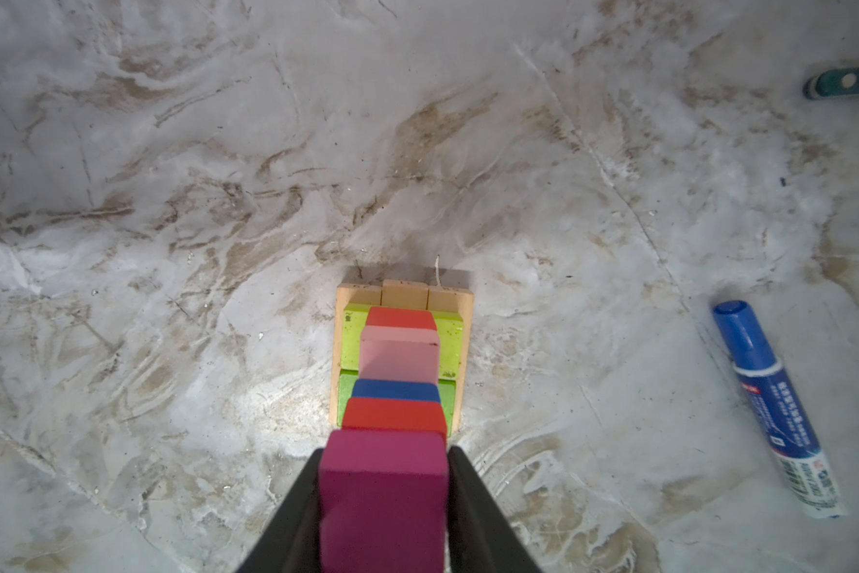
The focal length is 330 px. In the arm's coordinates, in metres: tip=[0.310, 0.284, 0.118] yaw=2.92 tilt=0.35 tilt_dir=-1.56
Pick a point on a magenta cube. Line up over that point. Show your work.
Magenta cube: pixel (383, 494)
Spot straight below the gripper: (384, 466)
Offset right in the image ≈ 0.002 m
Offset up in the image ≈ 0.006 m, ignoring height (the point only appears below the landing spot because of the viewpoint)
Image right, in the arm's axes = (cos(yaw), sin(yaw)) = (cos(2.92), sin(2.92)) = (-0.976, 0.220)
Image up, in the arm's axes = (-sin(yaw), cos(yaw)) = (-0.220, -0.976)
Move = offset right * image right + offset up * image up = 0.002 * (-0.976, 0.220) + 0.006 * (-0.220, -0.976) = (-0.003, -0.005) m
New position = tip + move = (0.310, 0.284) + (-0.003, -0.005) = (0.307, 0.279) m
Length of the move = sqrt((-0.003)^2 + (-0.005)^2) = 0.006 m
Lined up before the move (within 0.02 m)? 0.006 < 0.02, so yes
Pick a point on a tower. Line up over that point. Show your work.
Tower: pixel (398, 358)
Spot straight below the gripper: (384, 466)
Offset right in the image ≈ 0.004 m
Offset up in the image ≈ 0.020 m
Image right, in the arm's axes = (cos(yaw), sin(yaw)) = (cos(2.92), sin(2.92)) = (-0.976, 0.220)
Image up, in the arm's axes = (-sin(yaw), cos(yaw)) = (-0.220, -0.976)
Move = offset right * image right + offset up * image up = 0.004 * (-0.976, 0.220) + 0.020 * (-0.220, -0.976) = (-0.008, -0.019) m
New position = tip + move = (0.310, 0.284) + (-0.008, -0.019) = (0.302, 0.265) m
Length of the move = sqrt((-0.008)^2 + (-0.019)^2) = 0.021 m
Lined up before the move (within 0.02 m)? 0.021 >= 0.02, so no
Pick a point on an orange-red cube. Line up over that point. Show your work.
Orange-red cube: pixel (392, 413)
Spot straight below the gripper: (384, 466)
Offset right in the image ≈ 0.002 m
Offset up in the image ≈ 0.012 m
Image right, in the arm's axes = (cos(yaw), sin(yaw)) = (cos(2.92), sin(2.92)) = (-0.976, 0.220)
Image up, in the arm's axes = (-sin(yaw), cos(yaw)) = (-0.220, -0.976)
Move = offset right * image right + offset up * image up = 0.002 * (-0.976, 0.220) + 0.012 * (-0.220, -0.976) = (-0.005, -0.011) m
New position = tip + move = (0.310, 0.284) + (-0.005, -0.011) = (0.305, 0.273) m
Length of the move = sqrt((-0.005)^2 + (-0.011)^2) = 0.012 m
Lined up before the move (within 0.02 m)? 0.012 < 0.02, so yes
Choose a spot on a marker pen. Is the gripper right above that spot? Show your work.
Marker pen: pixel (776, 408)
Spot straight below the gripper: (384, 466)
Offset right in the image ≈ 0.201 m
Offset up in the image ≈ -0.025 m, ignoring height (the point only appears above the landing spot because of the viewpoint)
Image right, in the arm's axes = (cos(yaw), sin(yaw)) = (cos(2.92), sin(2.92)) = (-0.976, 0.220)
Image up, in the arm's axes = (-sin(yaw), cos(yaw)) = (-0.220, -0.976)
Move = offset right * image right + offset up * image up = 0.201 * (-0.976, 0.220) + (-0.025) * (-0.220, -0.976) = (-0.191, 0.069) m
New position = tip + move = (0.310, 0.284) + (-0.191, 0.069) = (0.119, 0.353) m
Length of the move = sqrt((-0.191)^2 + 0.069^2) = 0.203 m
Lined up (within 0.02 m)? 0.203 >= 0.02, so no
